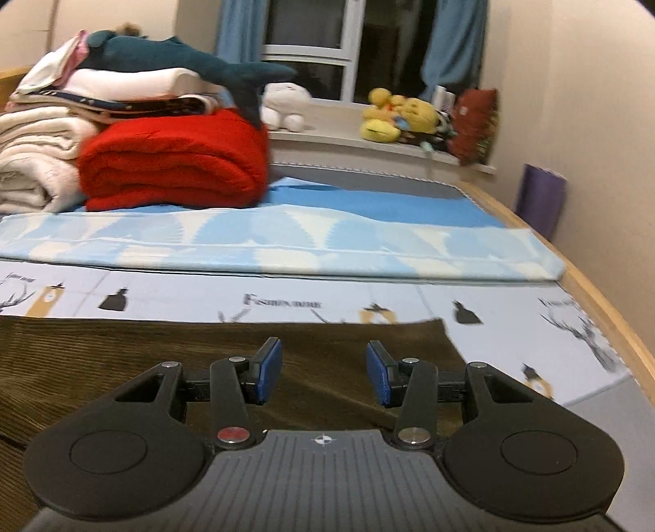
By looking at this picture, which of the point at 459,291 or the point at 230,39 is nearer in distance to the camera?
the point at 459,291

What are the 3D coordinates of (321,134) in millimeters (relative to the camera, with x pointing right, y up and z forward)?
(-9, 570, 1137)

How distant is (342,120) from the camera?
1497mm

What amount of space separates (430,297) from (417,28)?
1.955m

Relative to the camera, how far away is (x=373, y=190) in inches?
40.56

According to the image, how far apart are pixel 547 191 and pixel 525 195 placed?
0.329 feet

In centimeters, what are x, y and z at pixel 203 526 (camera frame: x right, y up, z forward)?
(-1.9, -3.8, 3.3)

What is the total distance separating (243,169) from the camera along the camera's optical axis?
0.713 m

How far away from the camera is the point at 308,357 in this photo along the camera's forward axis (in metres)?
0.386

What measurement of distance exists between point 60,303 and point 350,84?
1.954 m

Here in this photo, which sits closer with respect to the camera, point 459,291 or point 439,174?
point 459,291

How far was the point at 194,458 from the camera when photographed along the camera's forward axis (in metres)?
0.048

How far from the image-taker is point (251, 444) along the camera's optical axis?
0.181 feet

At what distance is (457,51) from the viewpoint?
4.241 feet

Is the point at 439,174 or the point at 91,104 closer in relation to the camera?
the point at 91,104

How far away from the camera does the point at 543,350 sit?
16.81 inches

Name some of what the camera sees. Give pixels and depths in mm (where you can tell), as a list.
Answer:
- light blue patterned blanket [287,242]: 645 mm
- dark teal plush shark [180,61]: 674 mm
- pants [164,360]

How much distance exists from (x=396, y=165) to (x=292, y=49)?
115.0 cm
